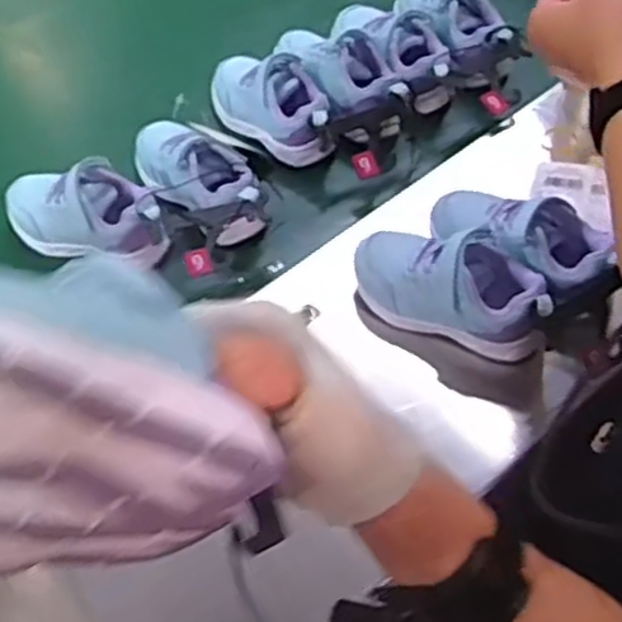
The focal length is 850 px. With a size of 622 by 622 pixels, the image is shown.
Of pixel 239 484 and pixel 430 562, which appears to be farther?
pixel 430 562

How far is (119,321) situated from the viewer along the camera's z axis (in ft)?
0.87

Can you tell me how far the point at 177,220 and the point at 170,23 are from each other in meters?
0.36

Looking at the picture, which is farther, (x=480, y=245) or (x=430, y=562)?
(x=480, y=245)

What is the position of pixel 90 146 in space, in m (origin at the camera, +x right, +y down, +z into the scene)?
(-0.256, -0.191, 0.975)

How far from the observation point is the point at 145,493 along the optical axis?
288mm

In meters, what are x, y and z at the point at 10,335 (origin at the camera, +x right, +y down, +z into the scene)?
(-0.080, 0.007, 0.221)

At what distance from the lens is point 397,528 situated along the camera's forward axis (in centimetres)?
37.3

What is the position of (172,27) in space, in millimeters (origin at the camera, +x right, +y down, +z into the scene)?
(-158, -321, 958)

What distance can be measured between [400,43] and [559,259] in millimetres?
287

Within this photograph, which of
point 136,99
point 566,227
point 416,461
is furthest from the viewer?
point 136,99

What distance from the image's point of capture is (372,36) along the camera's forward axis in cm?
81.0

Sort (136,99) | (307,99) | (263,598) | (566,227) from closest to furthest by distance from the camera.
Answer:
(263,598)
(566,227)
(307,99)
(136,99)

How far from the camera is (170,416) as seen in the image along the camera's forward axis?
10.09 inches

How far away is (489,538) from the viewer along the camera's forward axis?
380 millimetres

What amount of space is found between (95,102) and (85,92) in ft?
0.07

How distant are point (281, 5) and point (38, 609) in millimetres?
664

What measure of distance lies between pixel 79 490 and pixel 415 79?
599 millimetres

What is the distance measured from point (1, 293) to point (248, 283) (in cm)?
49.1

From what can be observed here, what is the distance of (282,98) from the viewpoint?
30.90 inches

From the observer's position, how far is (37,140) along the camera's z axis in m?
1.01

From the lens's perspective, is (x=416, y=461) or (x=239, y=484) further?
(x=416, y=461)

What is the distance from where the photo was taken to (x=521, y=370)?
0.64 m
